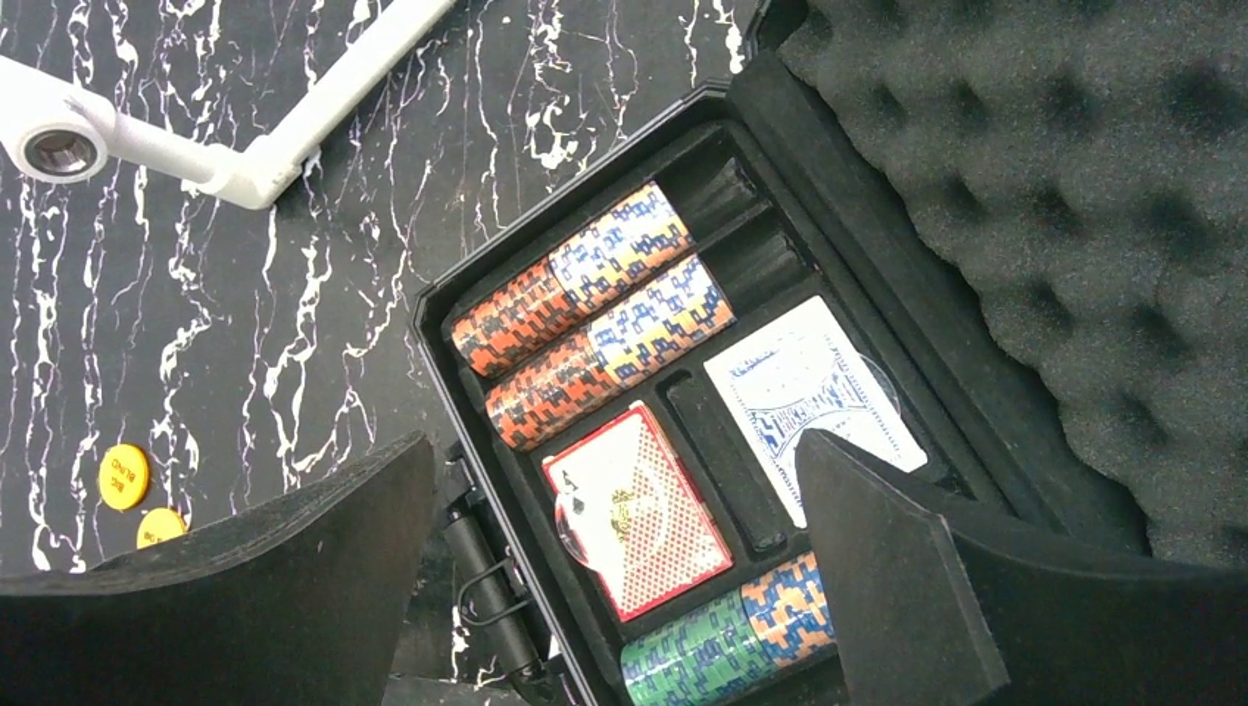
The camera's distance to the black case at <442, 315> comes out to 35.6 cm.
The real-world width of the red card deck at <640, 506> is close to 7.1 cm.
Of the two, the foam-lined lid at <1089, 178> and the red card deck at <640, 506>, the one nearest the camera is the foam-lined lid.
The distance from the blue card deck at <802, 397> to the dark green chip roll at <707, 640> is 11.9 cm.
The camera depth at the blue card deck at <802, 397> is 30.0 cm.
